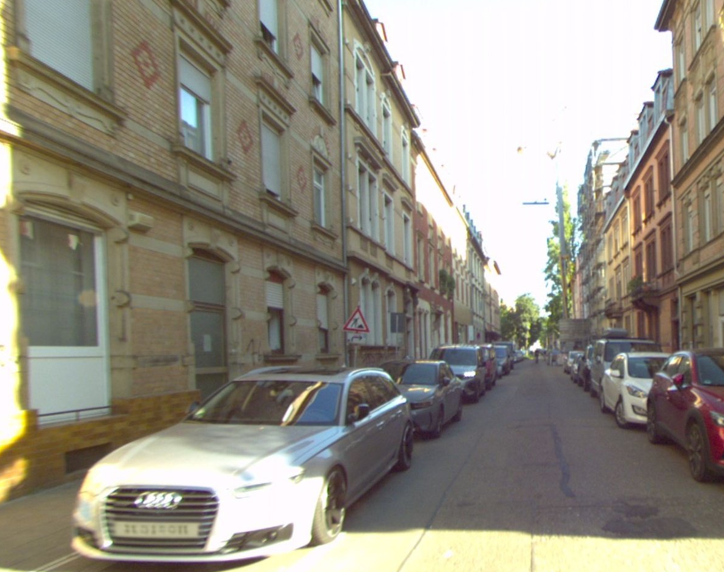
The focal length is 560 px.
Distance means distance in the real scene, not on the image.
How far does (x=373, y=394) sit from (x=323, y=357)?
9358 millimetres

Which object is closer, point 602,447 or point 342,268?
point 602,447

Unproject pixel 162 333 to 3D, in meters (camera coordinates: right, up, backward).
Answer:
(-2.87, -0.79, -9.88)

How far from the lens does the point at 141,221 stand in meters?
9.69

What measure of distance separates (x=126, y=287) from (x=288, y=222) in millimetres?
5500

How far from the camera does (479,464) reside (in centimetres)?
800

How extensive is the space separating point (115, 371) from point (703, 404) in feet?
25.5

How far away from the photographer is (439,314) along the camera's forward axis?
33.0 meters

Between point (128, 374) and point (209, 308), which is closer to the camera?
point (128, 374)

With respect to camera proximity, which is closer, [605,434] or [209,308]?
[605,434]

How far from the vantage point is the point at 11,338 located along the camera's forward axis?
24.5 feet

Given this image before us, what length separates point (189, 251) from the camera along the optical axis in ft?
35.3

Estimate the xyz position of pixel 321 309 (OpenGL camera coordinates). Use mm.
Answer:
(-917, -688, -16487)

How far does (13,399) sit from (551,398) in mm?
13040

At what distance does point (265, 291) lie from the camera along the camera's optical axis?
521 inches

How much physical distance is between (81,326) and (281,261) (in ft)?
16.9

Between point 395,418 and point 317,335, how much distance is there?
8.41 meters

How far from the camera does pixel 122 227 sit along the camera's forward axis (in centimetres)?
923

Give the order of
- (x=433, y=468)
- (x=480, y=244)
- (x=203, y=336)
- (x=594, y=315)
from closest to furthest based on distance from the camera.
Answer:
(x=433, y=468) < (x=203, y=336) < (x=594, y=315) < (x=480, y=244)

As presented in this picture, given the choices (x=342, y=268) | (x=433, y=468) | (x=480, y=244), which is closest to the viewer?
(x=433, y=468)

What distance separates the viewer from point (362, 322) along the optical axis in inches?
670

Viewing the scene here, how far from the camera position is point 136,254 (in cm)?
957

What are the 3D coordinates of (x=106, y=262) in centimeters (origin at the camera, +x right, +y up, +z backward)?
(-324, 25, -905)
